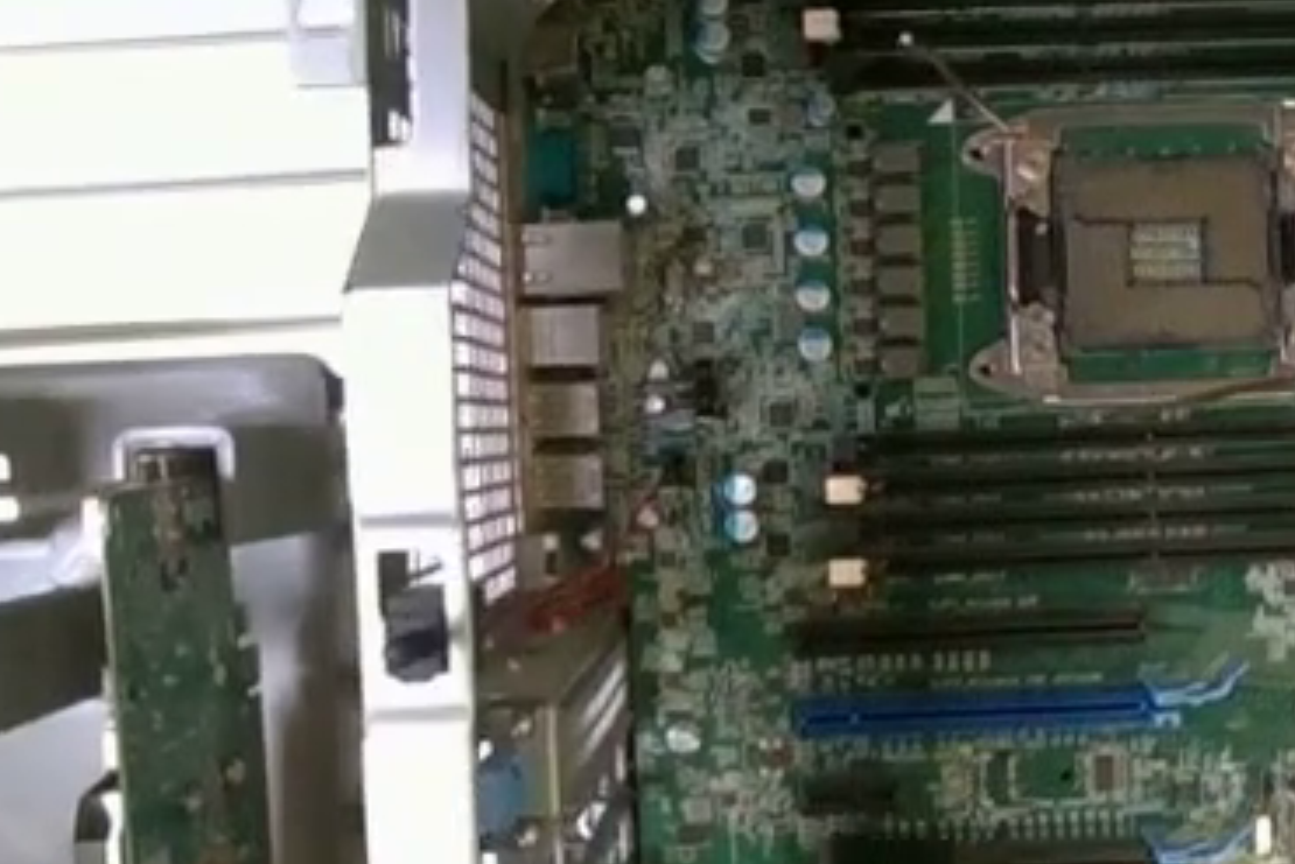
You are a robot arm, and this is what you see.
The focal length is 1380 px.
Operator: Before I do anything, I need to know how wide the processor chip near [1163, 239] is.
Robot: 5.7 centimeters.
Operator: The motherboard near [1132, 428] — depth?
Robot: 35.4 centimeters.
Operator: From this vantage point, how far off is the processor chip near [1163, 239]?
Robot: 35.4 centimeters.
